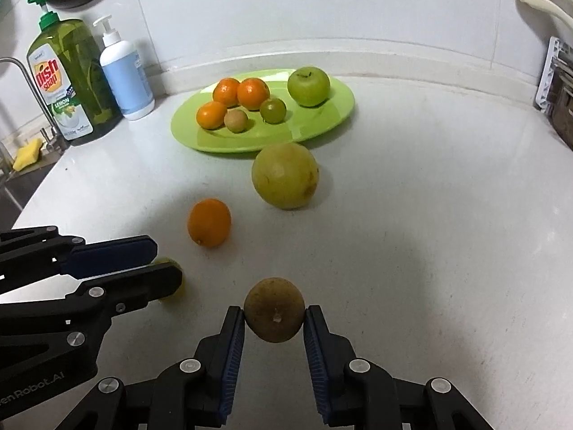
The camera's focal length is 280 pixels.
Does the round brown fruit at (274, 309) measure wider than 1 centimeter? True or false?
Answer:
True.
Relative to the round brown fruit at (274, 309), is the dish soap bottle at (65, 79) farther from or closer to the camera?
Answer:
Farther.
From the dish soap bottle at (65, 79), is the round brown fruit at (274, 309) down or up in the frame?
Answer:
Down.
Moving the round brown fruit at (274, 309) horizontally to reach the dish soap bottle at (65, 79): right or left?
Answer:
Left.
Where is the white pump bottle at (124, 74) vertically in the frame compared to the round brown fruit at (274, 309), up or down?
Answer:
Up.
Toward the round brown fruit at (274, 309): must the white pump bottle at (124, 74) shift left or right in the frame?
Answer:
Right.
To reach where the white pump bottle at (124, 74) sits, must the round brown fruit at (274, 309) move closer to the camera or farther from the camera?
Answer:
Farther.
